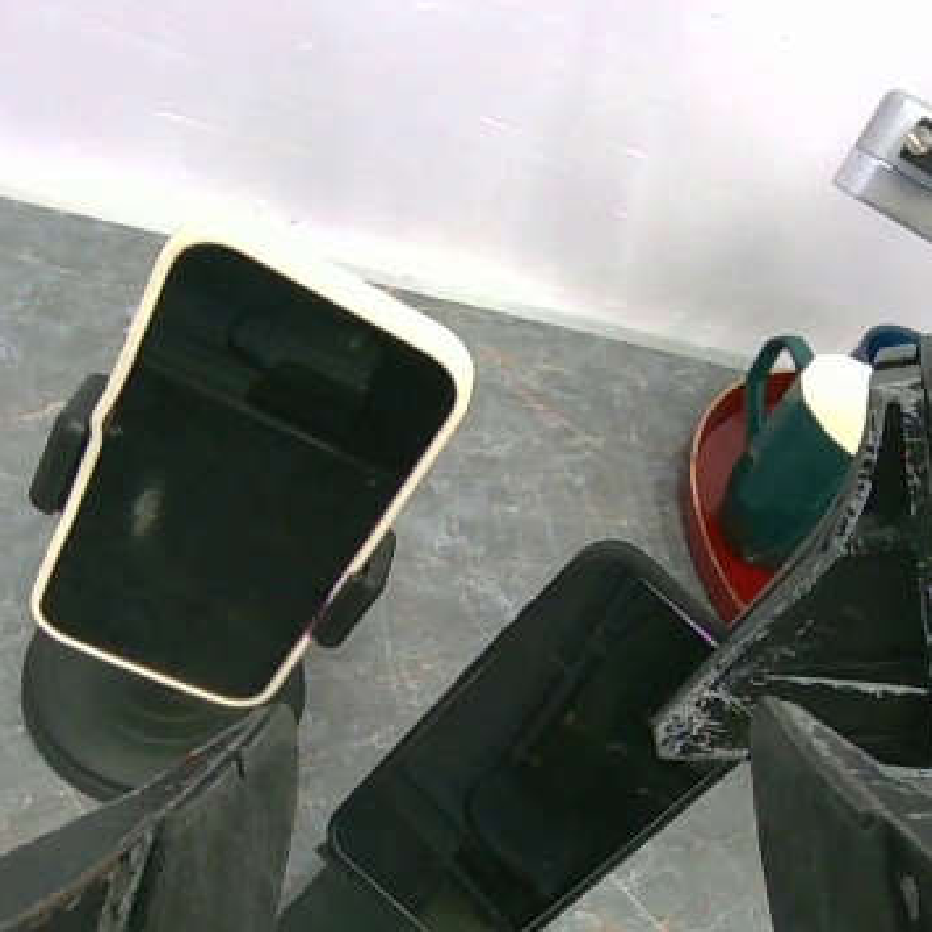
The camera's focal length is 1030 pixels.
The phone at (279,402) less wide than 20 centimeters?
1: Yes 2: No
1
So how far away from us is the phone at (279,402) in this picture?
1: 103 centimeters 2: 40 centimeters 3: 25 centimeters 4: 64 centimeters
3
